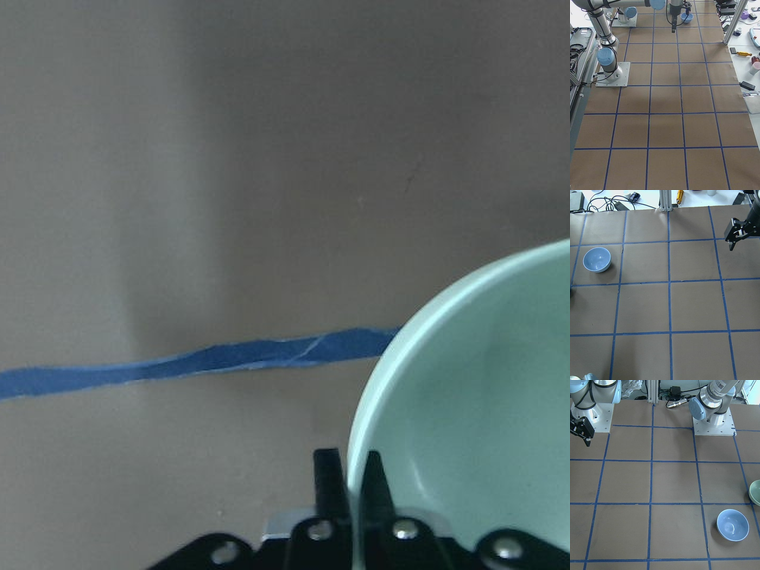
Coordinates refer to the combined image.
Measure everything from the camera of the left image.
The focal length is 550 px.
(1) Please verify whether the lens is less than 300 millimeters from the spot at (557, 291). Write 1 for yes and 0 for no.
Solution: 1
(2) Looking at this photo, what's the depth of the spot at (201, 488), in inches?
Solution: 7.4
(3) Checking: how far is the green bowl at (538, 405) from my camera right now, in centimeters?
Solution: 18.2
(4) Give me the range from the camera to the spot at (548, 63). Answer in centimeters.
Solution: 17.2
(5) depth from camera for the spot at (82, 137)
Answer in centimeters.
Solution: 16.9
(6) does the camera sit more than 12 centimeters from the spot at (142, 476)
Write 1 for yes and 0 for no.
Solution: 1
